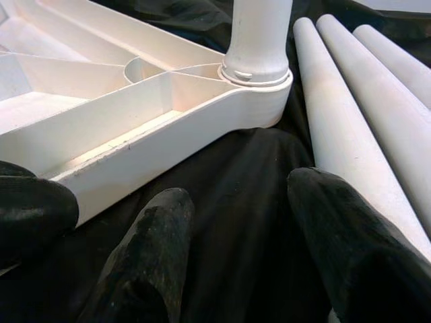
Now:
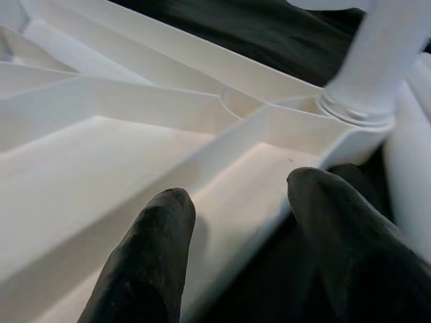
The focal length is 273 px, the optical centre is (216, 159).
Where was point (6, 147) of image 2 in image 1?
out of view
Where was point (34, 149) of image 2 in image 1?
out of view
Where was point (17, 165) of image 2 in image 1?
out of view
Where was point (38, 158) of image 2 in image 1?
out of view
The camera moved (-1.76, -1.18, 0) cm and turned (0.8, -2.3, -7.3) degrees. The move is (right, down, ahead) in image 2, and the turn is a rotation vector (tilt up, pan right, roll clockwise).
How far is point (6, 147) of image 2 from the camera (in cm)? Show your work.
In image 1: out of view, so can't triangulate
Depth ≈ 14.8 cm
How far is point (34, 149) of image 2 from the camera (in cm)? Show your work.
In image 1: out of view, so can't triangulate
Depth ≈ 15.4 cm
